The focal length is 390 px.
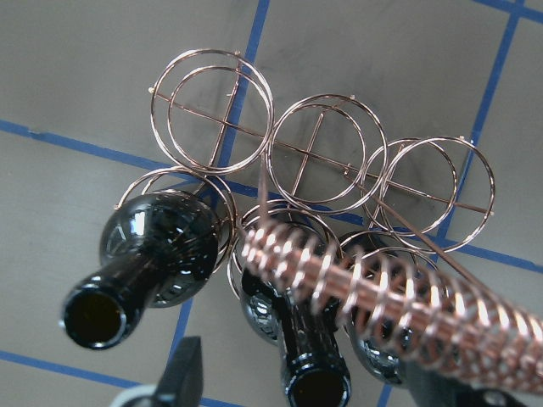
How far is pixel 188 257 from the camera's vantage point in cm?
22.9

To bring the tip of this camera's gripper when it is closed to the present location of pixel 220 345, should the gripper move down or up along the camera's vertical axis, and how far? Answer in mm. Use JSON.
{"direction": "down", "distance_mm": 95}

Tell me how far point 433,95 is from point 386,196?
0.358ft

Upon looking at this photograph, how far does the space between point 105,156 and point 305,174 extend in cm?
19.8

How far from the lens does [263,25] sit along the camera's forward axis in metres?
0.37

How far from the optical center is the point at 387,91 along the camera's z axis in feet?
1.26

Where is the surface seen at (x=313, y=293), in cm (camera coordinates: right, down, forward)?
(1.0, 2.6, 10.9)

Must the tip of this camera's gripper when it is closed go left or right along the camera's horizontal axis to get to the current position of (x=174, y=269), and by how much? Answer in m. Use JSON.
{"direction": "left", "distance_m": 0.067}

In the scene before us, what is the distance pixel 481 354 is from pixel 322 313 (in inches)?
4.15

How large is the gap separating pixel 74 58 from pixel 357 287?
37.3 cm

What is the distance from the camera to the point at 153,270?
18.9 cm

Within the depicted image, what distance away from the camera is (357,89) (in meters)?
0.38

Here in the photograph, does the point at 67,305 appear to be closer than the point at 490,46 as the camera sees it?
Yes

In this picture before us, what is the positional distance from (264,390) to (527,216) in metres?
0.34

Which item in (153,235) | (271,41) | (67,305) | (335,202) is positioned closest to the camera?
(67,305)

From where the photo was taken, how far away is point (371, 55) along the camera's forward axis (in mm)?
377

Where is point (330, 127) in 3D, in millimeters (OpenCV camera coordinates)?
(53, -73, 387)

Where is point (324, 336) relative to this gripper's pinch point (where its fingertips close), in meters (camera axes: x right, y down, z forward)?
(0.012, 0.005, 0.028)

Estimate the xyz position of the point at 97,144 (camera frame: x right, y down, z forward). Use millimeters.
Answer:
(-175, -55, 383)

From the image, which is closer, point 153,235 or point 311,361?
point 311,361

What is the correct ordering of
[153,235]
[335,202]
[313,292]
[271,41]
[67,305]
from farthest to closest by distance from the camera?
1. [335,202]
2. [271,41]
3. [153,235]
4. [67,305]
5. [313,292]

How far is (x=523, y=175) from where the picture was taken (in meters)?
0.40

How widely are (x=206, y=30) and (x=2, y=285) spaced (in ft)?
1.09

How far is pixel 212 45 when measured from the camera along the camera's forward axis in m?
0.37

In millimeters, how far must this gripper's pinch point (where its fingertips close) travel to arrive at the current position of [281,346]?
36

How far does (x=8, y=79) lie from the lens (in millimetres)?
370

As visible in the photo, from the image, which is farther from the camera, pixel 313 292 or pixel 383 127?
pixel 383 127
